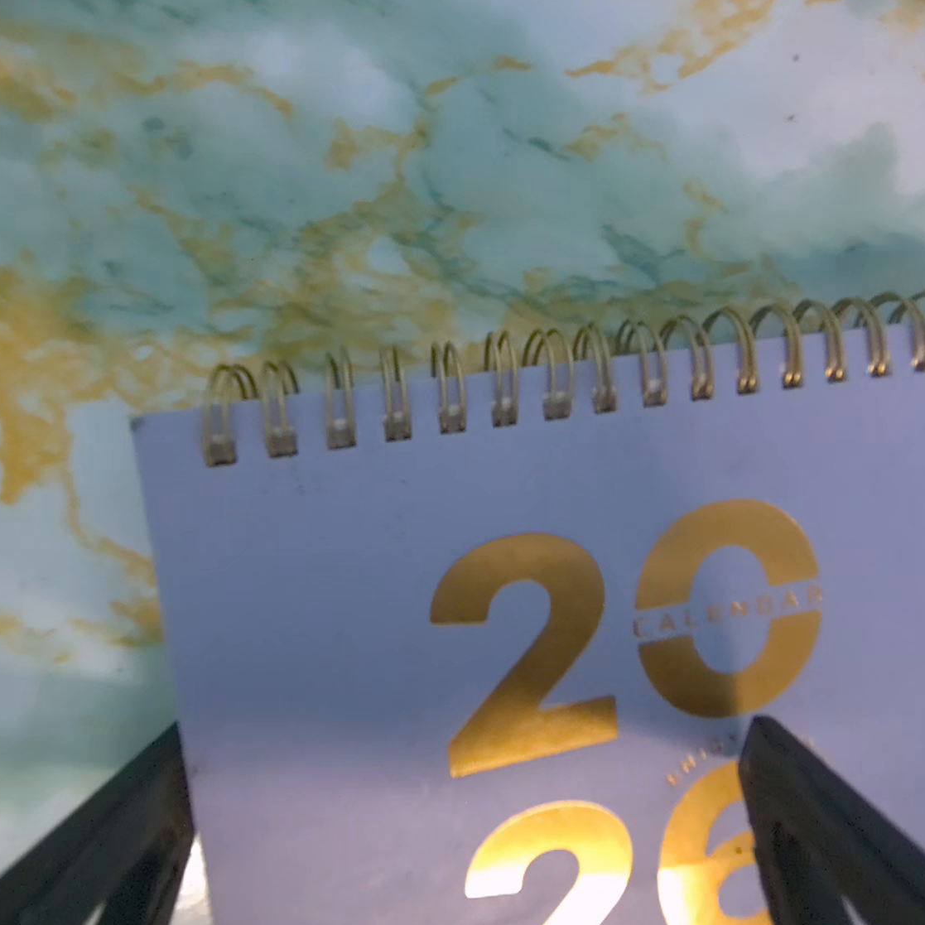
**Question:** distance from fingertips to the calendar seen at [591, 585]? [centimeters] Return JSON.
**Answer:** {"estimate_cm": 3.4}

